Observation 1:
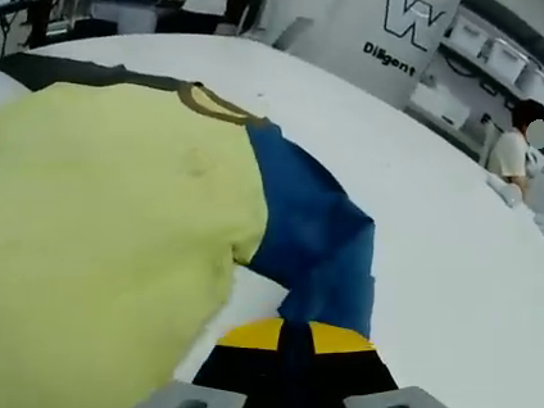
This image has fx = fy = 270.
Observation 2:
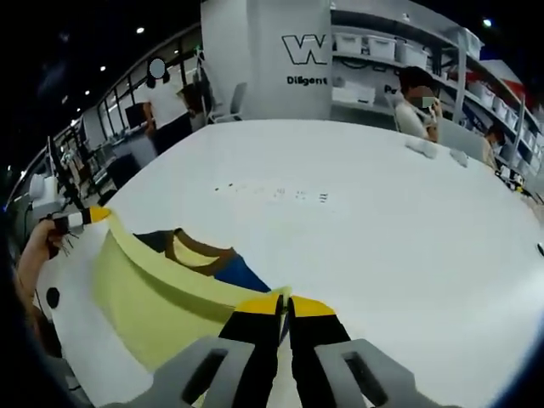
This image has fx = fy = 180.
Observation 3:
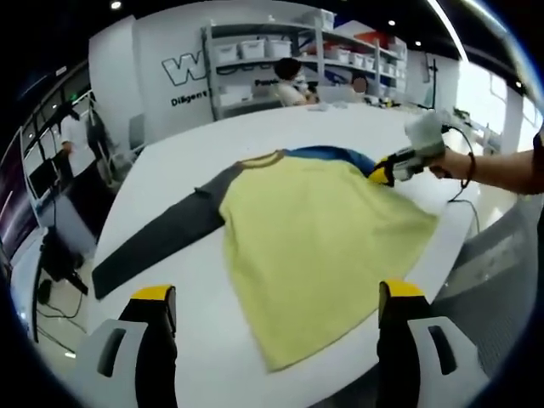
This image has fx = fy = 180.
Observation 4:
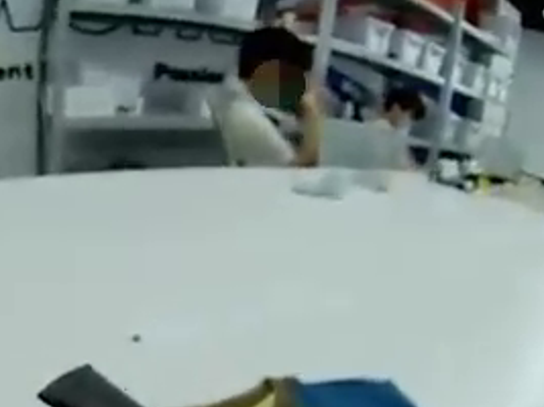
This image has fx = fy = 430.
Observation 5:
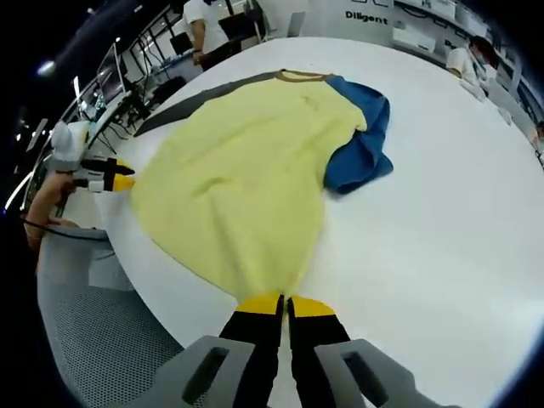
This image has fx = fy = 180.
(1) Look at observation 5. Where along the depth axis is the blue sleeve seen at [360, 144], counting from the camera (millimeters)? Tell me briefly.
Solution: 185 mm or so.
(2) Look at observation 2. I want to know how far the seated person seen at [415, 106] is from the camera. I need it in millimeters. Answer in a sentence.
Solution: I'd say 737 mm.
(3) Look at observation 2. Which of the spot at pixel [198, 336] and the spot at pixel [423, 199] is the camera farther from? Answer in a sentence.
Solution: That would be the spot at pixel [423, 199].
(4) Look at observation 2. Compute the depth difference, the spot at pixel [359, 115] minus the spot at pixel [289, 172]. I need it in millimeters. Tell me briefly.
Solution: Around 1362 mm deeper.
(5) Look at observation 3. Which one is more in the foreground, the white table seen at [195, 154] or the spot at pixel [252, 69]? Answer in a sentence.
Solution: The white table seen at [195, 154] is closest.
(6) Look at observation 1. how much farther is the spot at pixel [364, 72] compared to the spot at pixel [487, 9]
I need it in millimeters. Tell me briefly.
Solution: Something like 1039 mm.
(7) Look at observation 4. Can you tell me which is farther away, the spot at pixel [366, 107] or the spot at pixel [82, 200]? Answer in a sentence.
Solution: The spot at pixel [366, 107] is further.
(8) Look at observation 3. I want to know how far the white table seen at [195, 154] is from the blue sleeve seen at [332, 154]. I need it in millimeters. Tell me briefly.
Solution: Just about 449 mm.
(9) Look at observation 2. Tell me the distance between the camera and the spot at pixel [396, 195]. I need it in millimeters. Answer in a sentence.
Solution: It's about 326 mm away.
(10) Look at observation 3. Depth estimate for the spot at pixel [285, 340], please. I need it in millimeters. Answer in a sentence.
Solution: That's 153 mm.
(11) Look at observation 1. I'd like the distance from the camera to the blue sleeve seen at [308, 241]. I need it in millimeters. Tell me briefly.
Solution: Depth: 185 mm.
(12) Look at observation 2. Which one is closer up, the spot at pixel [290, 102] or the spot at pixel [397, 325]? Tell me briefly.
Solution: Looks like the spot at pixel [397, 325].
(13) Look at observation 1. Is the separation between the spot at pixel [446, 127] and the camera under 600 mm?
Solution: Nope
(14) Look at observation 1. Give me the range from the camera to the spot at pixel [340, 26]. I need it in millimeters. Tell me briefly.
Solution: Approximately 2075 mm.
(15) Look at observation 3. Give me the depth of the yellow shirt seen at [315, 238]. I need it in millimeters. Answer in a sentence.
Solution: That's 261 mm.
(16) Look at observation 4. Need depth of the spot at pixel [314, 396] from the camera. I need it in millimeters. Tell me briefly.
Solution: About 365 mm.
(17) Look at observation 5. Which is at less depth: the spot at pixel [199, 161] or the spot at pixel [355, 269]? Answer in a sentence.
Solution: The spot at pixel [355, 269] is nearer the lens.
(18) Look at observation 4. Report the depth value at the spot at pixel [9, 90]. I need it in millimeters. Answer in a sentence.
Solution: It's about 2036 mm away.
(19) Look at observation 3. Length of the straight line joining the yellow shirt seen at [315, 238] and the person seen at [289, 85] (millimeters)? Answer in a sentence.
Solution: My estimate is 1570 mm.
